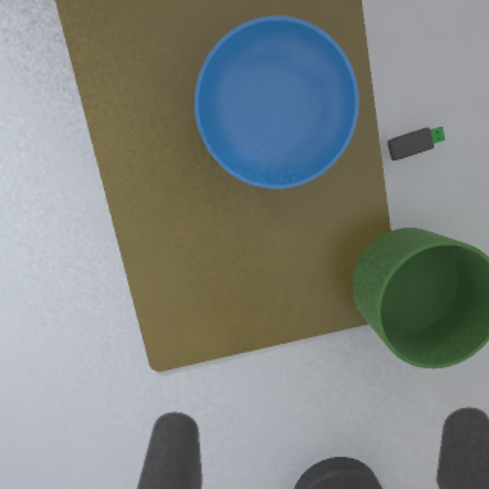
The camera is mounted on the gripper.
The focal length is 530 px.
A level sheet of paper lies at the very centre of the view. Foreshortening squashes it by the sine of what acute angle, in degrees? 76
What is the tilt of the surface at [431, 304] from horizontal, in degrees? 0
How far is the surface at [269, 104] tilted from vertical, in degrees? 90
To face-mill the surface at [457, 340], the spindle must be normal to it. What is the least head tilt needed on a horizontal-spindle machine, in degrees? 2
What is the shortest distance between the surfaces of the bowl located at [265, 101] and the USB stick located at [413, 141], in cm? 5
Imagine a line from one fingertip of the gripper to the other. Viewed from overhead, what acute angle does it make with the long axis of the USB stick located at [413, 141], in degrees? 16
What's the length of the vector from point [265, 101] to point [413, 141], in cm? 13
